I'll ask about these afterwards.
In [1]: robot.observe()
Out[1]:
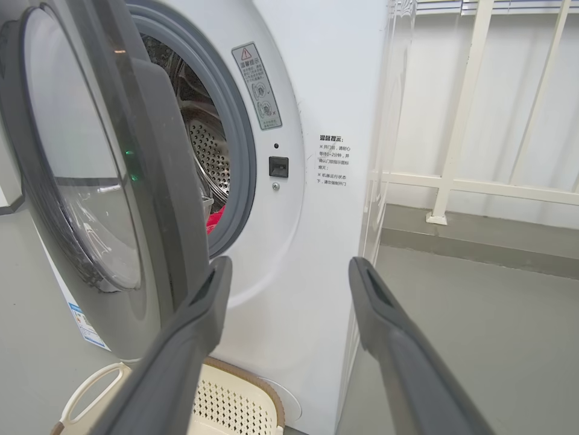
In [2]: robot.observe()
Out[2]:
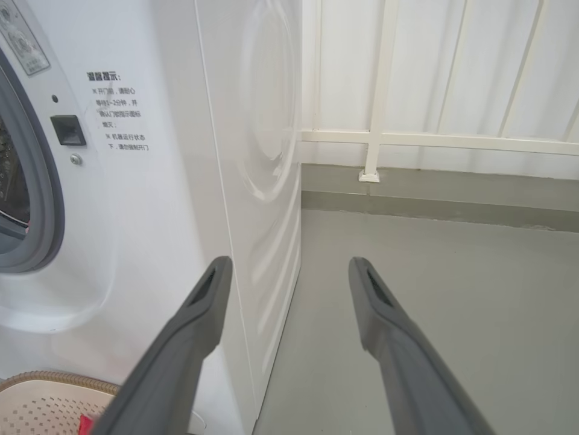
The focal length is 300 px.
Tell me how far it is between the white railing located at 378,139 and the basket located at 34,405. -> approx 1.141 meters
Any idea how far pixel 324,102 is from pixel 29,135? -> Roughly 1.083 meters in a straight line.
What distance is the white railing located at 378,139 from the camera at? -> Maybe 1.099 meters.
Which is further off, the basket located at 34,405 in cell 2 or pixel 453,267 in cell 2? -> Pixel 453,267 in cell 2 sits farther back.
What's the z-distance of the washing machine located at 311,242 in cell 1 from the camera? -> Close to 0.332 meters.
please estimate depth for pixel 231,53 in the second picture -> Approximately 0.253 meters.
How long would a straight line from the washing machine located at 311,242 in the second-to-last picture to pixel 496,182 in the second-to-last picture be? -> It's about 1.181 meters.
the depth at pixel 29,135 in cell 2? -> The camera is 0.226 meters from pixel 29,135 in cell 2.
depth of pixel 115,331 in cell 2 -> Looks like 0.309 meters.
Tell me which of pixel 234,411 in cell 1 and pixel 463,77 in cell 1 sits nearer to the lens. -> Going with pixel 234,411 in cell 1.
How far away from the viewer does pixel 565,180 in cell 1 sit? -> That's 1.097 meters.
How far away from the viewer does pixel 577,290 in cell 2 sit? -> I'd say 0.726 meters.
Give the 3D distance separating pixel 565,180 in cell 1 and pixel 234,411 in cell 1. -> approx 1.358 meters
